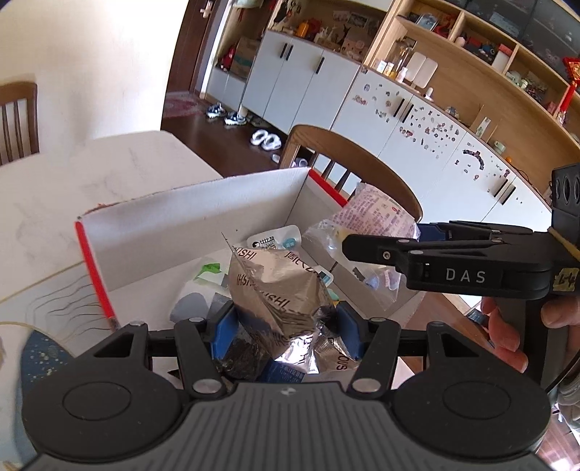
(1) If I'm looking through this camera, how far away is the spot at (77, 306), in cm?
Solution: 21.5 cm
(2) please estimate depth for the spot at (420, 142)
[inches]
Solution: 58.6 in
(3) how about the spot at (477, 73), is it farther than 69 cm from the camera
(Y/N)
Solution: Y
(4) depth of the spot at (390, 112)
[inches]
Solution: 60.5 in
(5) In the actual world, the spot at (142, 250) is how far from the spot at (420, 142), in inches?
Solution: 67.2 in
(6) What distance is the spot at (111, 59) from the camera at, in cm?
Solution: 70.7 cm
